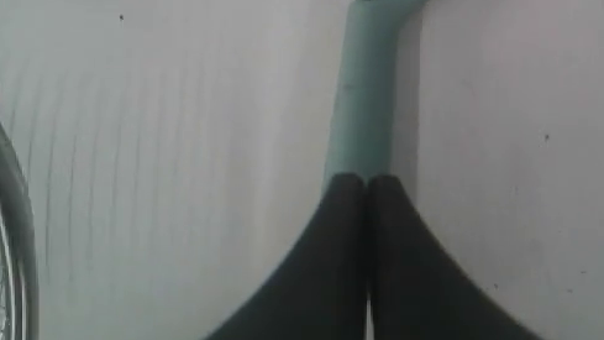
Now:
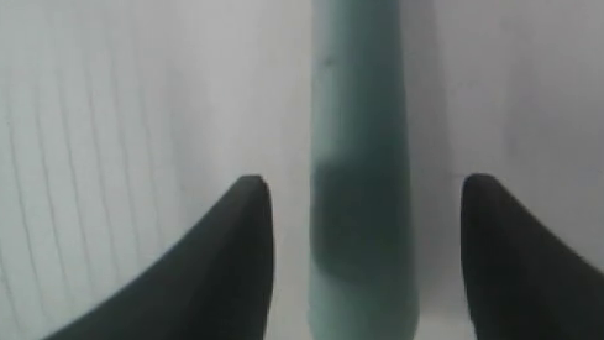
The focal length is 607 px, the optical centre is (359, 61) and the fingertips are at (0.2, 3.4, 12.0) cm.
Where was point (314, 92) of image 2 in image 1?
[335, 111]
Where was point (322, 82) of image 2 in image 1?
[343, 100]
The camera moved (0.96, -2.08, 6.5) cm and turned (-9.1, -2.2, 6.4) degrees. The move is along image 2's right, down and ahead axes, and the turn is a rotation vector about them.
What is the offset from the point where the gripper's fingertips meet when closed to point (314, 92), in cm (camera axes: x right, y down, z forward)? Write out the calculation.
Same point in image 1: (335, 111)
Lens distortion: small
Corrected for the turn = (335, 111) rotated by (9.1, 2.2, -6.4) degrees = (359, 16)
Shift in y = 16 − 92 = -76 px
Pixels from centre = 16 − 61 = -45 px
Depth = (focal length × move down − pixels from centre × move ahead) ÷ shift = (607 × (-2.08) − (-45) × 6.5) ÷ (-76) = (-1262.56 − (-292.5)) ÷ (-76) = -970.06 ÷ (-76) = 12.8 cm
Right of the camera = (x − centre x) × depth ÷ focal length = (314 − 359) × 12.8 ÷ 607 = -0.9 cm
Down from the camera = (y − centre y) × depth ÷ focal length = (92 − 61) × 12.8 ÷ 607 = 0.7 cm
From the fingertips = (right, down, depth) − fingertips = (-0.9, 0.7, 12.8) − (0.2, 3.4, 12.0) = (-1.1, -2.7, 0.8) cm
Between the fingers? no
